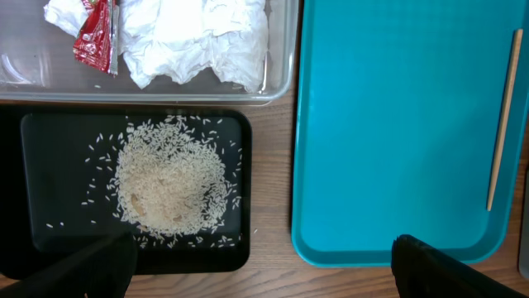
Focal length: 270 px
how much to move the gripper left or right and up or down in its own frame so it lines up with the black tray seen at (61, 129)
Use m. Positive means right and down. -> [-0.233, 0.041]
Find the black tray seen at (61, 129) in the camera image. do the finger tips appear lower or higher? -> lower
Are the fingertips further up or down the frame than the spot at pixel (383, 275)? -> up
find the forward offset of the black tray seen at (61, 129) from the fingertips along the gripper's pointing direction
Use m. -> 0.212
